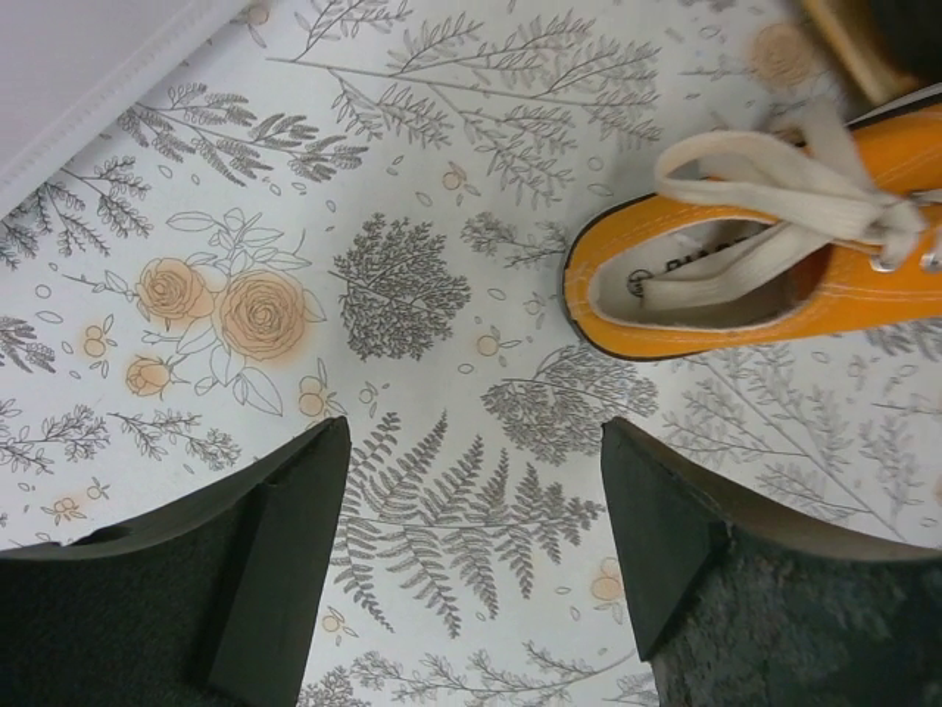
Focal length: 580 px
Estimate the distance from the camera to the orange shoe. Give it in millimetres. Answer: 188 mm
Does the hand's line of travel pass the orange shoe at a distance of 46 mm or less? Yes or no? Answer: no
